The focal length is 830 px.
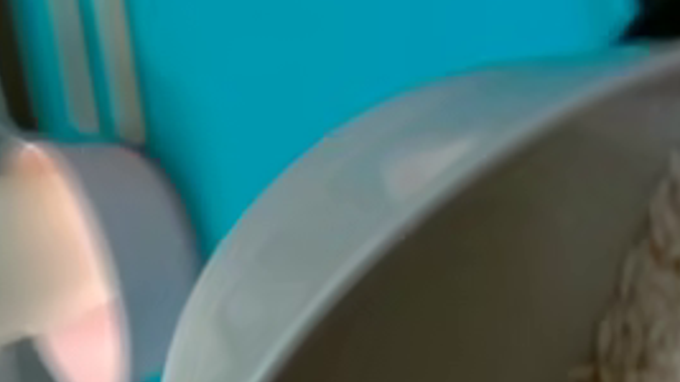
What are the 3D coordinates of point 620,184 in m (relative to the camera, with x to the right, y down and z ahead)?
(0.040, -0.001, 0.132)

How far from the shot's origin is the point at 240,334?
84mm

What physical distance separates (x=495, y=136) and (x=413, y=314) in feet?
0.176

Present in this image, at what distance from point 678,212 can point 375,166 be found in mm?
64

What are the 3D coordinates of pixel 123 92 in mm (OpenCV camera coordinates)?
(-93, -43, 348)

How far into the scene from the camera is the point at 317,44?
254 mm

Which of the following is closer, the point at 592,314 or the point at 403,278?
the point at 403,278

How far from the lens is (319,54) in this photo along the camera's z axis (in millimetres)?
255

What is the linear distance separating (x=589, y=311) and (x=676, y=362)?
15 mm

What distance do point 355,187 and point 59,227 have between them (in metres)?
0.253

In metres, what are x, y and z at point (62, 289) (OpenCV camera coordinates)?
(-0.112, 0.040, 0.322)

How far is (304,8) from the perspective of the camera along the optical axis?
0.254m

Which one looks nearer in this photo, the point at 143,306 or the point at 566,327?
the point at 566,327

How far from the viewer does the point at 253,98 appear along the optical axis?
28.5 centimetres

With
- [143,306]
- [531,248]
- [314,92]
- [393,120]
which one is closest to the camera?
[393,120]

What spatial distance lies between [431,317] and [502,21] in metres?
0.100

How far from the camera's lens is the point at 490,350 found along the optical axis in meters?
0.138

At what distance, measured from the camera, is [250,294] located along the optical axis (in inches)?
3.59

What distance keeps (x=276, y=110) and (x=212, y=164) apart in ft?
0.155

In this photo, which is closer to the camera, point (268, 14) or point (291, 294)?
point (291, 294)

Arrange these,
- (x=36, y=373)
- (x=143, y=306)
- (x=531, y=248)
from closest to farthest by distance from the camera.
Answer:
(x=531, y=248)
(x=143, y=306)
(x=36, y=373)

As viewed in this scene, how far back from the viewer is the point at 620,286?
144 mm

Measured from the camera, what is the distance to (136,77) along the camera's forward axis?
0.340 metres
